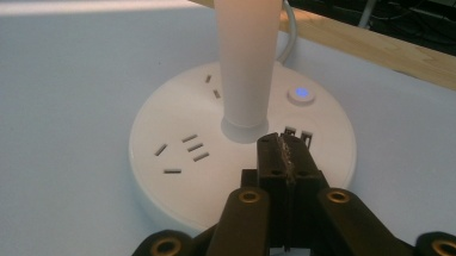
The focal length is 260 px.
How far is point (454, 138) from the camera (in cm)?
17.7
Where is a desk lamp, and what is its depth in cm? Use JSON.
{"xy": [239, 98], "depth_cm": 9.1}
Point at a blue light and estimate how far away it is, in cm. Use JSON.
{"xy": [301, 92], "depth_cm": 14.9}
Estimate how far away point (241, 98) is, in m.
0.090
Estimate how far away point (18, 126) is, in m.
0.163
